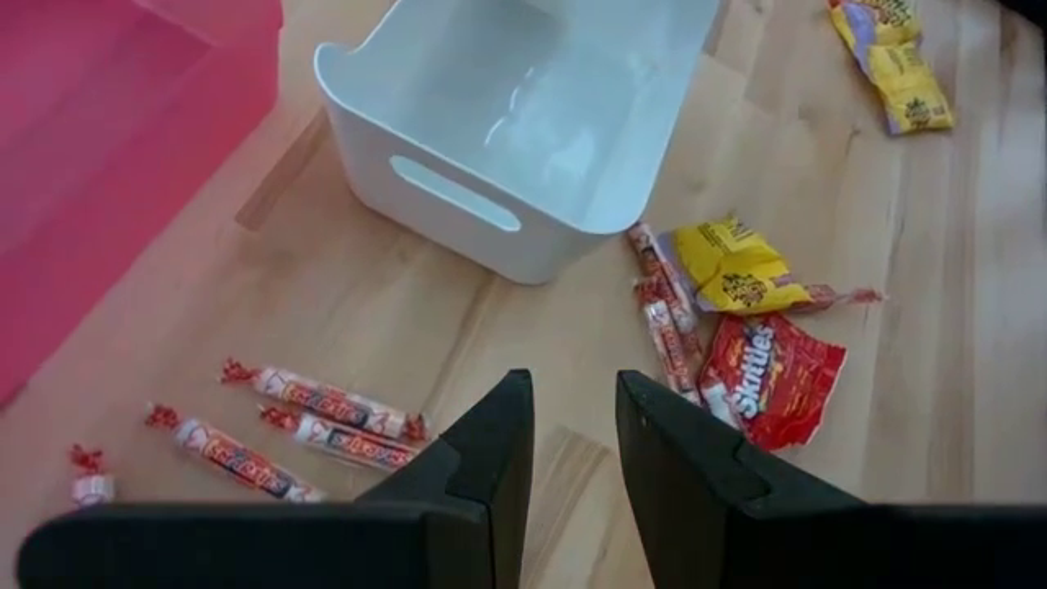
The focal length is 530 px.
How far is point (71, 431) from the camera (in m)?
0.202
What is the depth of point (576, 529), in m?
0.242
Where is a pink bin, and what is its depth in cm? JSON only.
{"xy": [139, 76], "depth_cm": 25.4}
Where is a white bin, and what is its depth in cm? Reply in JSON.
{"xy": [507, 98], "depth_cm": 30.5}
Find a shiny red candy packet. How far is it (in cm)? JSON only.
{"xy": [772, 365], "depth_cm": 28.8}
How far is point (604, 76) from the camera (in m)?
0.332
